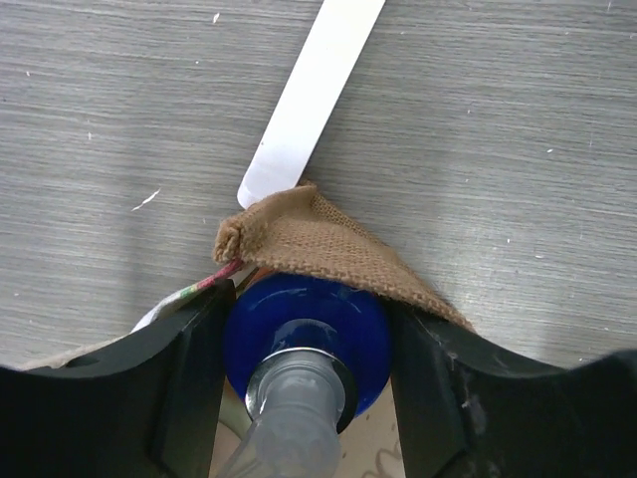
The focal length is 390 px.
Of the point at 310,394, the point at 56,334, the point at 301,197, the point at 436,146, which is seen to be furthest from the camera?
the point at 56,334

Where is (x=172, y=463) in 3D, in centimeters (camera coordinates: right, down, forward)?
(-2.9, 4.6, 8.1)

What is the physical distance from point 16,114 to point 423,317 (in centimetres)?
29.3

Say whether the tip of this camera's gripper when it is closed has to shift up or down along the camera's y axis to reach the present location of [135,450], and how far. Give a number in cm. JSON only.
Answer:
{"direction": "down", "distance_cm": 1.9}

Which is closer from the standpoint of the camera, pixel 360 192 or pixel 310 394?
pixel 310 394

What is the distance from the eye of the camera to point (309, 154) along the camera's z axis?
222 mm

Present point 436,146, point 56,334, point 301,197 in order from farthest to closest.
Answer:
point 56,334
point 436,146
point 301,197

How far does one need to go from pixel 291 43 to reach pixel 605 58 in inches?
7.02

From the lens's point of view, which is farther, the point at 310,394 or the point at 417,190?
the point at 417,190

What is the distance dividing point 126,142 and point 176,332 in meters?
0.202

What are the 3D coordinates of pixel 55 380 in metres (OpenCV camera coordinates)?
(-0.030, 0.016, 0.045)

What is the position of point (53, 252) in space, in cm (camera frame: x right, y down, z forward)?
(-18.4, 0.6, 27.4)

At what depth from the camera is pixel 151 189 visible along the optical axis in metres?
0.258

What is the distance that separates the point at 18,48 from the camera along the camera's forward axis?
24.8 cm

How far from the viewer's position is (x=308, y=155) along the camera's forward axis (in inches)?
8.76

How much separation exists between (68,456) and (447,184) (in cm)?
22.8

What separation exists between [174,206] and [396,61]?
0.544 feet

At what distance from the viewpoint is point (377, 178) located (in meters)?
0.242

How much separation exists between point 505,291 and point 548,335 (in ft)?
0.136

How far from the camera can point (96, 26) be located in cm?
24.1

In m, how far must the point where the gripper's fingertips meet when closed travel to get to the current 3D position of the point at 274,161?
0.099

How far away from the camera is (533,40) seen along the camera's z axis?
219 millimetres

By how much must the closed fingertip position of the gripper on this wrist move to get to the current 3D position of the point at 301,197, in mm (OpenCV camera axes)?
(-4, -43, 63)

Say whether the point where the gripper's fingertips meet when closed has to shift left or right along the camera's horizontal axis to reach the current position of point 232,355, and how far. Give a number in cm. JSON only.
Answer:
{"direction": "left", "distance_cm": 2.3}

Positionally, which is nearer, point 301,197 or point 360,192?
point 301,197

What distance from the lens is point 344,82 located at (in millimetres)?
217

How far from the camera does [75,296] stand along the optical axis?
0.279 m
